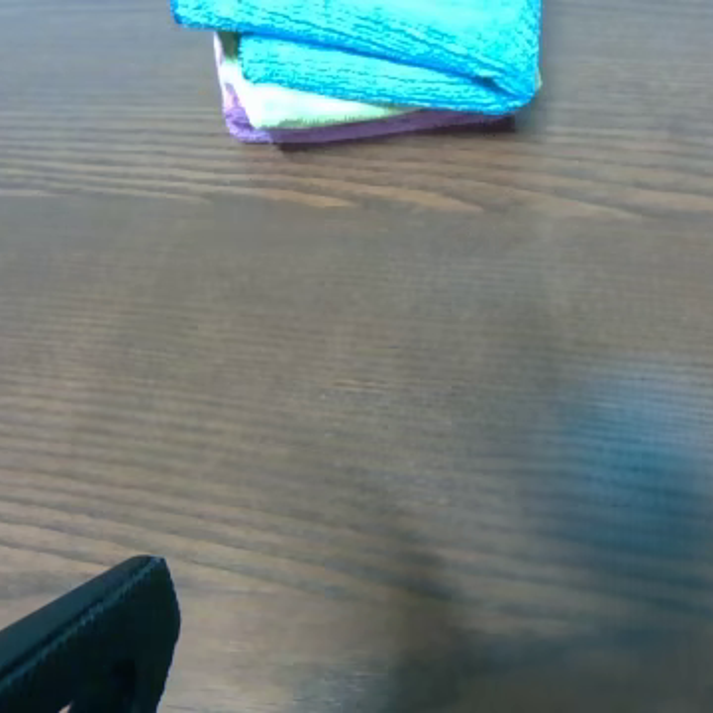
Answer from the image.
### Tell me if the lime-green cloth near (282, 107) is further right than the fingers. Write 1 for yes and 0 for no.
0

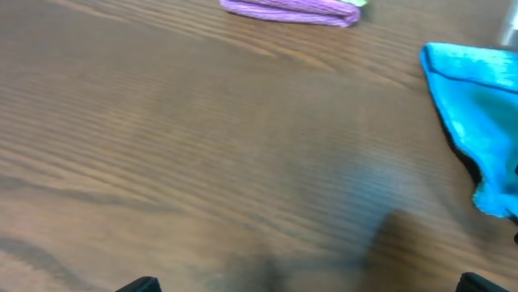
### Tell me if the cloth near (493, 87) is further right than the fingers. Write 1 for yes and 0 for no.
1

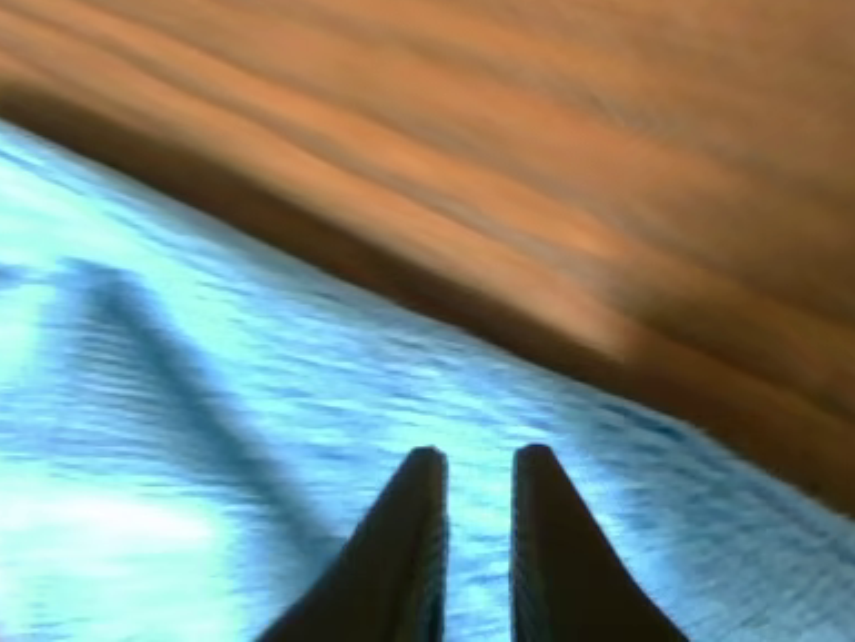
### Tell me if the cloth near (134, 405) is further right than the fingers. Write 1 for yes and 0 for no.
0

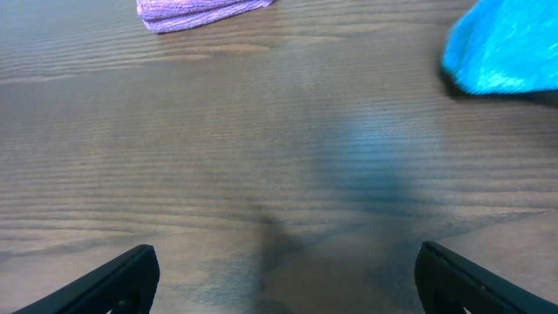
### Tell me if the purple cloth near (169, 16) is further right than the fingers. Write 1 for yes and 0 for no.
0

